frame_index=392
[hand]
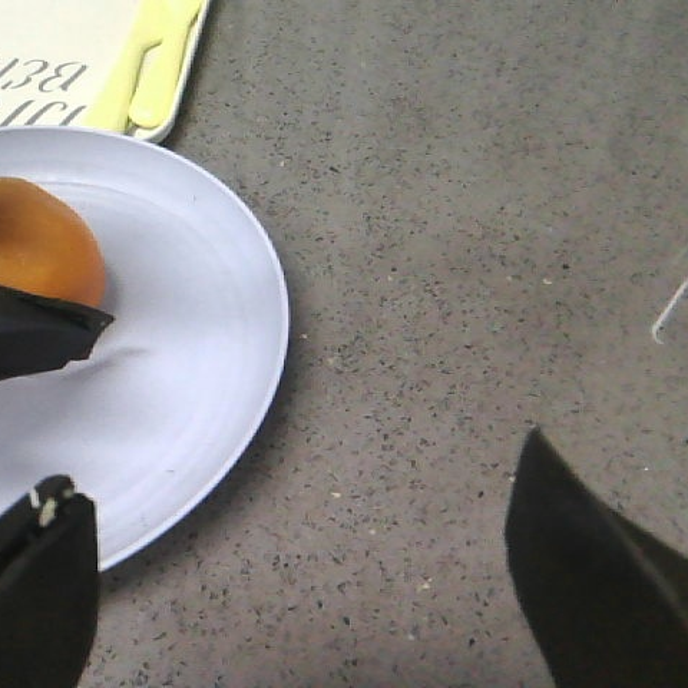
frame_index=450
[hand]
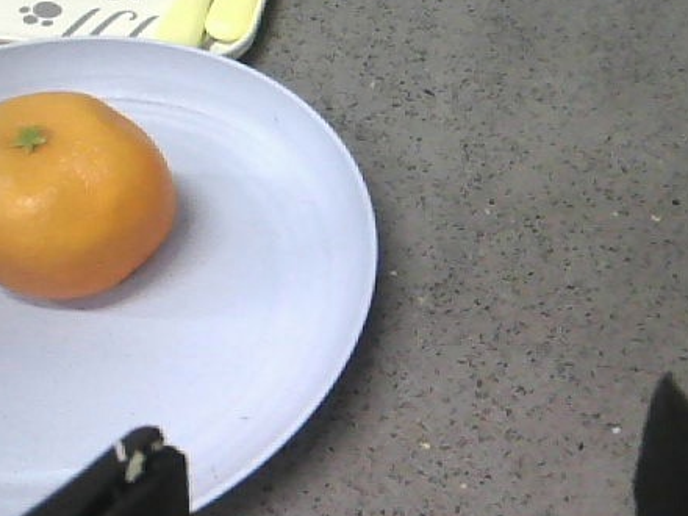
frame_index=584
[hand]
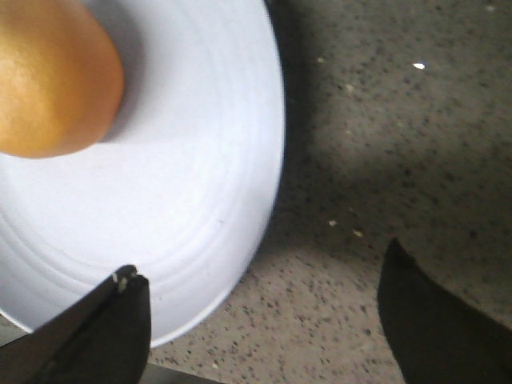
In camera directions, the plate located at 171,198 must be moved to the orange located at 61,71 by 32 mm left, 50 mm up and 46 mm back.
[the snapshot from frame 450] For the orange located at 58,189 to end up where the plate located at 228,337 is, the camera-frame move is 47 mm right, 50 mm down and 34 mm forward.
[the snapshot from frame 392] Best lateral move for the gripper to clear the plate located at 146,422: right.
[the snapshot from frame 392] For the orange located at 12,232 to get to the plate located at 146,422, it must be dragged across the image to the right.
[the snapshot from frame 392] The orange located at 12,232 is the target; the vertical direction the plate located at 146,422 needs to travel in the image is up.
